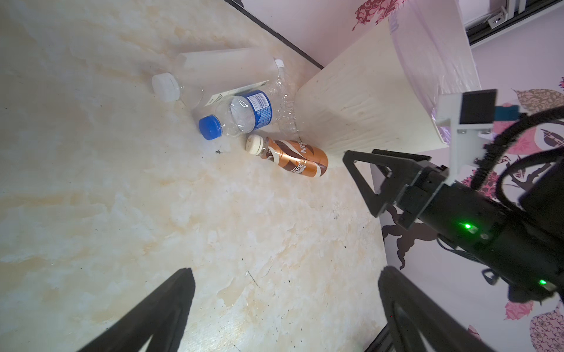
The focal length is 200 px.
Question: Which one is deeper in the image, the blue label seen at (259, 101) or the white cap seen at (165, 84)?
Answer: blue label

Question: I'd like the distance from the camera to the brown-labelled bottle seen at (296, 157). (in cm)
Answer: 36

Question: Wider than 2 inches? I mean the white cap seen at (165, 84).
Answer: No

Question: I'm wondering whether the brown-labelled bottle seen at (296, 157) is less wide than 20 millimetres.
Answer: No

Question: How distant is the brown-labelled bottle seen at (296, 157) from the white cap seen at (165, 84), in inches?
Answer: 9

